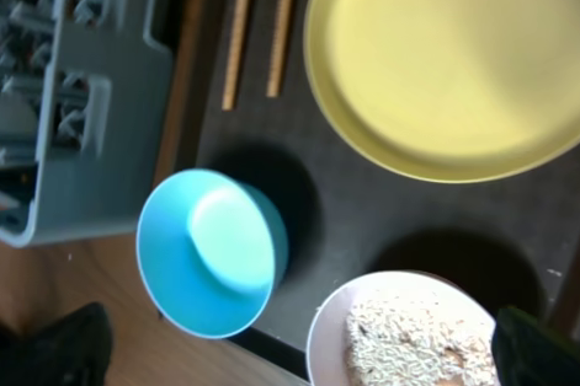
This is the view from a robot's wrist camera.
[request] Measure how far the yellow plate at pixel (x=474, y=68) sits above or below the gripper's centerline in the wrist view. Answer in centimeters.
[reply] 4.0 centimetres up
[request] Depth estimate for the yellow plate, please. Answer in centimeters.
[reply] 24.2 centimetres
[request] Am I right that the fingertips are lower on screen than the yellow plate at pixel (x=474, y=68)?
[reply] Yes
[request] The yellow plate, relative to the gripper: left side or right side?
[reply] Right
